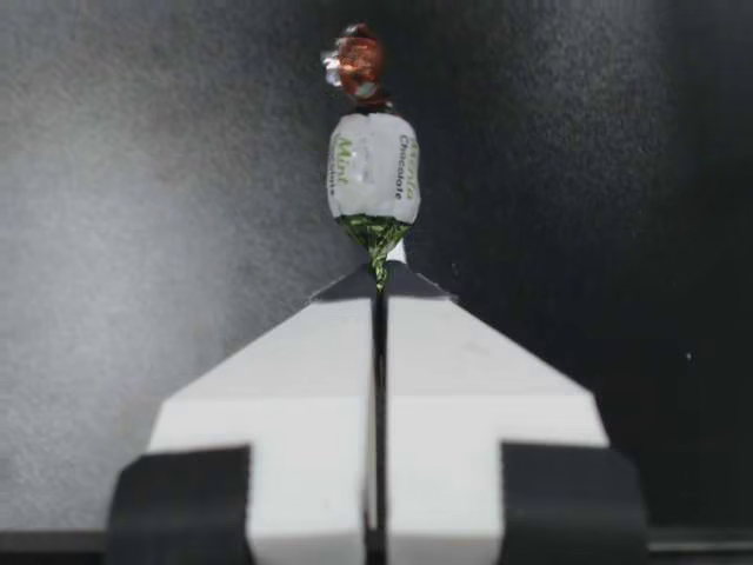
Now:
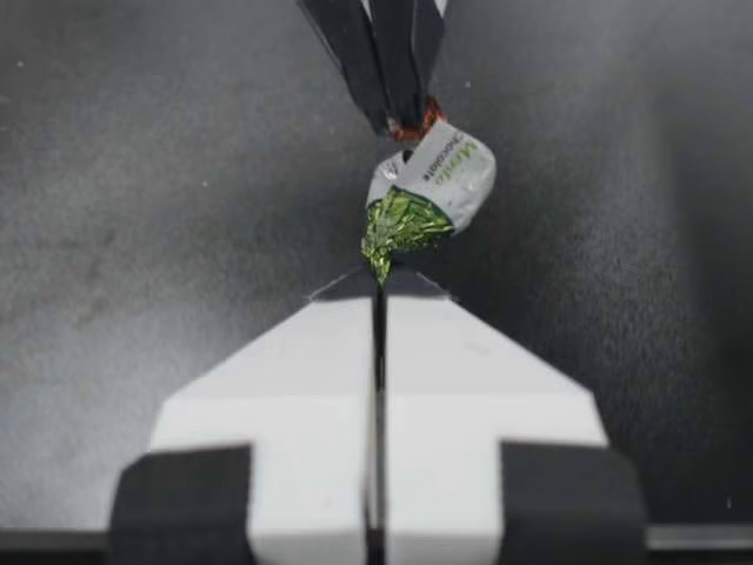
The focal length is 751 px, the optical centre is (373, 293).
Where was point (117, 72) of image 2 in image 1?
out of view
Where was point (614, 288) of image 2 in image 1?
[579, 113]
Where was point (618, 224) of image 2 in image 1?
[588, 31]
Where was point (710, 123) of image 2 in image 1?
out of view
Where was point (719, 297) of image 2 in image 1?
[698, 122]
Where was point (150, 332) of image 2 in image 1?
[37, 172]
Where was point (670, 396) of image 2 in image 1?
[633, 239]
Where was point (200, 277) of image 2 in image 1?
[90, 103]
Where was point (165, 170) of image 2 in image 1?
out of view
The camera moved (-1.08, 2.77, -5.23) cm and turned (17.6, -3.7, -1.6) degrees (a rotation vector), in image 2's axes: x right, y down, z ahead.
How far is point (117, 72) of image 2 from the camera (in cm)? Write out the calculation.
In image 1: out of view, so can't triangulate
Depth ~ 48.5 cm
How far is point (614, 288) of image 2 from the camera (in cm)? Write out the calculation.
In image 1: (579, 113)
Lens distortion: small
Corrected for the turn = (579, 113) rotated by (-17.6, 3.7, 1.6) degrees = (628, 352)
Parallax in y = 352 - 288 = 64 px
Pixels from centre = 352 - 293 = 59 px
Depth = (focal length * move down - pixels from centre * move ahead) / parallax = (751 * 2.77 - 59 * (-5.23)) / 64 = (2080.27 - (-308.57)) / 64 = 2388.84 / 64 = 37.3 cm
